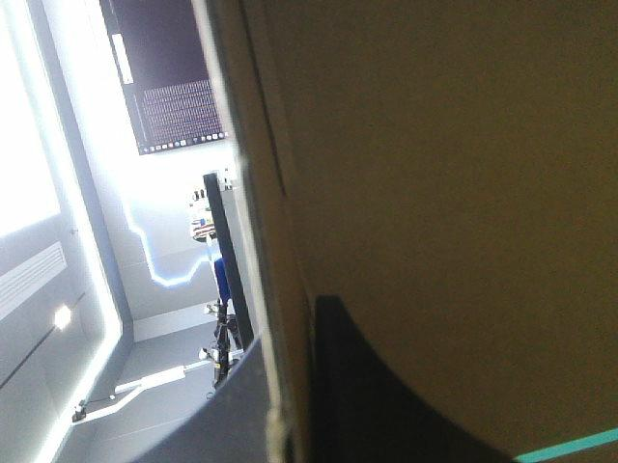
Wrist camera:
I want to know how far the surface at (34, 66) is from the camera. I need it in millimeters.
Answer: About 2897 millimeters.
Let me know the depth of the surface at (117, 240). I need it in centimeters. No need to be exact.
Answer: It's 347 centimeters away.
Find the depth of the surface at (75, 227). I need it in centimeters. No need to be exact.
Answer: Looks like 313 centimeters.
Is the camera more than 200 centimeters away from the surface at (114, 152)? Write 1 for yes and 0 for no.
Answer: 1
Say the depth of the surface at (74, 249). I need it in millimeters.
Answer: It's roughly 3085 millimeters from the lens.
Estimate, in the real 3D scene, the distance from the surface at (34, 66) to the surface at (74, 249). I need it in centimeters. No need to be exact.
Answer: approx 115 centimeters
